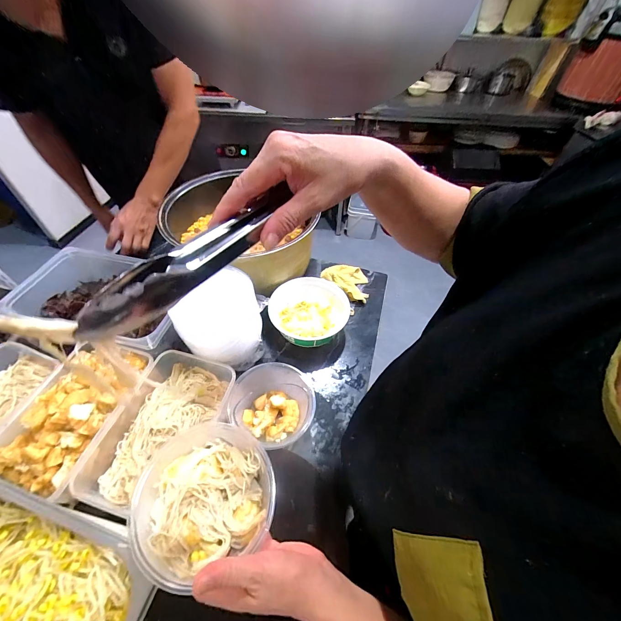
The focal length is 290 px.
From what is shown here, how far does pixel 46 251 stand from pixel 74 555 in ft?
8.271

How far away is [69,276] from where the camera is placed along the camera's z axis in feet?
2.121

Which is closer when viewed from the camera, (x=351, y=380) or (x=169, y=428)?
(x=169, y=428)

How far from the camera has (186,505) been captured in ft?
1.007

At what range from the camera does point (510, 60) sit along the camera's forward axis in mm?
1614

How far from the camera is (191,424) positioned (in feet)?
1.572

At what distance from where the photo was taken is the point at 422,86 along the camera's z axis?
5.256 feet

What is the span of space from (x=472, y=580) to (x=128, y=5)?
3.114 feet

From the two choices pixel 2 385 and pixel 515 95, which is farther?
pixel 515 95

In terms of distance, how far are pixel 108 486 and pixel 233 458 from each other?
0.242 metres

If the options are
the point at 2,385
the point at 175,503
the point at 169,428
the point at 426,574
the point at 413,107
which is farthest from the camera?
the point at 413,107

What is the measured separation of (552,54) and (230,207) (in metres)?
2.288

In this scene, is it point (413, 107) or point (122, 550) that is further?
point (413, 107)

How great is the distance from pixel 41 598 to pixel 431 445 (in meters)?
0.469

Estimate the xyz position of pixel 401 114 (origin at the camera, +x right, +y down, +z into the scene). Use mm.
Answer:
(516, -1116, 1636)

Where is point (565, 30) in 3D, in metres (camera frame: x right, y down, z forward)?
(1.327, -1.458, 1.497)

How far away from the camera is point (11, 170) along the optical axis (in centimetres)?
161.4

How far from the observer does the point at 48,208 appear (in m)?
1.803

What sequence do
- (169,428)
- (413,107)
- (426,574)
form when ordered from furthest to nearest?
(413,107), (169,428), (426,574)

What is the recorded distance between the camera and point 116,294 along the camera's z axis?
0.178 m

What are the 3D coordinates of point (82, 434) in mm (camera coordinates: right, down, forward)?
(-347, 188, 438)

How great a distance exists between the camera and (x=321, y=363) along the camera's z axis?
0.600m

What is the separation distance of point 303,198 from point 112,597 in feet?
1.486
